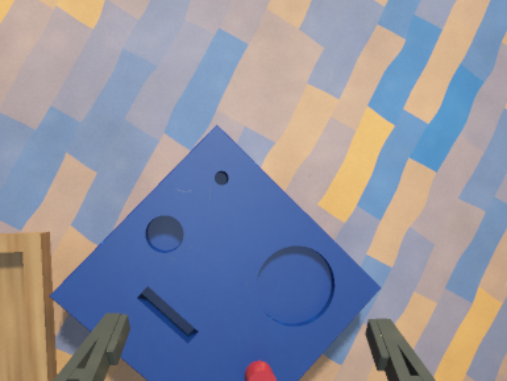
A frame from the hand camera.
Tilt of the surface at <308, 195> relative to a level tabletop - 0°
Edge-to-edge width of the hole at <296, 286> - 3.4 cm
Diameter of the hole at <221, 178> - 0.6 cm
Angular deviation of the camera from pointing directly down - 9°
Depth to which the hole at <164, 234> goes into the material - 0.9 cm
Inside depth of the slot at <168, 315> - 1.1 cm
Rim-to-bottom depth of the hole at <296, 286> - 0.4 cm
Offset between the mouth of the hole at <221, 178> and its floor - 0.9 cm
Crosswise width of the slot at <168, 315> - 0.6 cm
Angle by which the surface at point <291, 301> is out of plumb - 90°
